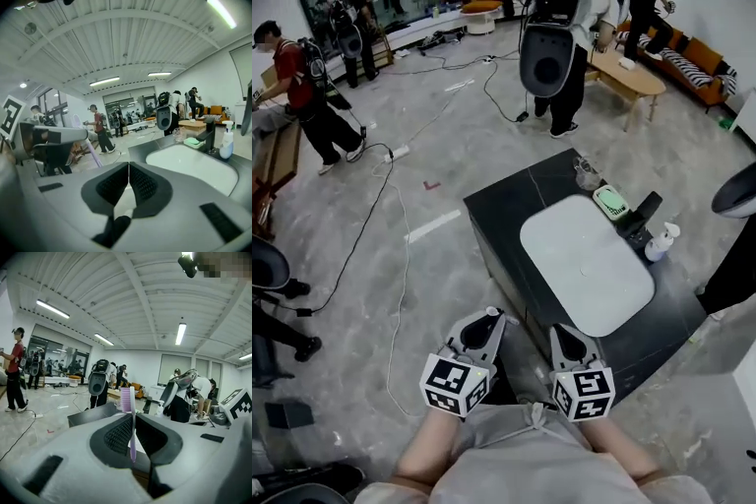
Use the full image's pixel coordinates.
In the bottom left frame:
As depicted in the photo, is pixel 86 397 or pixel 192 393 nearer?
pixel 192 393

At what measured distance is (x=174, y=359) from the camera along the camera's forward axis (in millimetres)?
3345

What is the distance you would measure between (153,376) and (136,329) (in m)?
2.429

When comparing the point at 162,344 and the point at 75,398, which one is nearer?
the point at 75,398

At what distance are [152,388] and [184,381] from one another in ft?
8.137

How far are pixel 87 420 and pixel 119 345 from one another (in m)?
4.788

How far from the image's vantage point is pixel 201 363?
2625 millimetres

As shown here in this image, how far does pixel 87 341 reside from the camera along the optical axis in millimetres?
4024

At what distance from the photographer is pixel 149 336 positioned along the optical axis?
2.805 meters

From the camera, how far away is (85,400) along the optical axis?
234.2cm

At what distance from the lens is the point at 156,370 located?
3.702 metres

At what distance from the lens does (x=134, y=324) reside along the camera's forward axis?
7.442 feet

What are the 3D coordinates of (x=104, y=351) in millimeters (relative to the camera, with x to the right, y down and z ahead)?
(-1611, -1989, 5283)

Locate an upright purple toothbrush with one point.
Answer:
(132,444)

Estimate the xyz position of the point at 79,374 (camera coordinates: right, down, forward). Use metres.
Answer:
(-2.841, -0.221, 4.241)

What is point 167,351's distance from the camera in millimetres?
3489

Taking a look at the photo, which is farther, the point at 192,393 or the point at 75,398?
the point at 75,398

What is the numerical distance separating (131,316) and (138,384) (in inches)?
118.71
